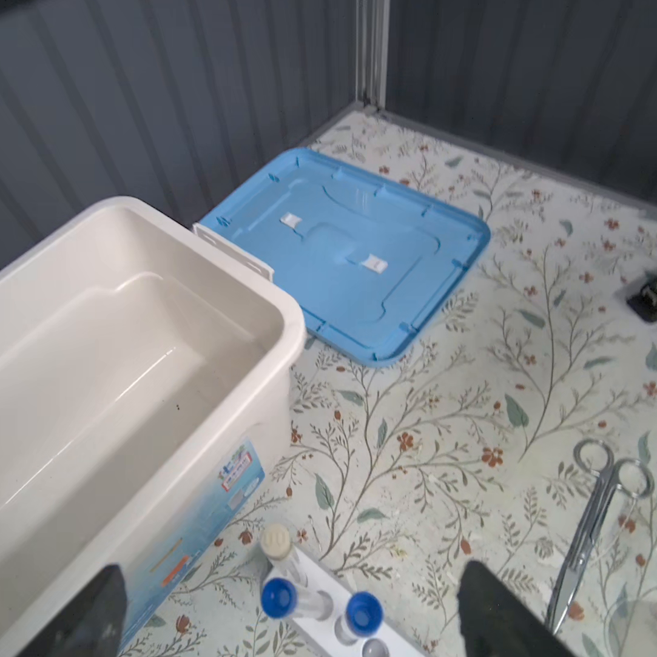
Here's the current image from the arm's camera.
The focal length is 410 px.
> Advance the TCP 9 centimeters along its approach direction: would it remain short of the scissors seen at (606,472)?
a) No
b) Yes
b
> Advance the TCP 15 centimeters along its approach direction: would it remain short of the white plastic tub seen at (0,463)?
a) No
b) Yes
b
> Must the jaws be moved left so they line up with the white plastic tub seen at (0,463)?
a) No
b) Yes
b
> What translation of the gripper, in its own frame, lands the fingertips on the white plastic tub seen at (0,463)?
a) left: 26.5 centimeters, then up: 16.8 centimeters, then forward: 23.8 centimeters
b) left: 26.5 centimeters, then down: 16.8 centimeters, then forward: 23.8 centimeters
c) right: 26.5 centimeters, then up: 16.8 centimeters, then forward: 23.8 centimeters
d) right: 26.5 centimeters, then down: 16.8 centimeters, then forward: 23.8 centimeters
b
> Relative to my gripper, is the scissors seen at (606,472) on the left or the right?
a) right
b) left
a
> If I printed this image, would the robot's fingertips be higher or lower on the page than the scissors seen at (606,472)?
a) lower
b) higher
a
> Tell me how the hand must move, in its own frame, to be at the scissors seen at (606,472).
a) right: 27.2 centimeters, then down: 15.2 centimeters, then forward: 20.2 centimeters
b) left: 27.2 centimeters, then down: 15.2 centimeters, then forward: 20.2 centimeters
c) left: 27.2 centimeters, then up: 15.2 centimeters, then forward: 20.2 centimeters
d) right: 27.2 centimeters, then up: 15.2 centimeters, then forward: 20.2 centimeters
a
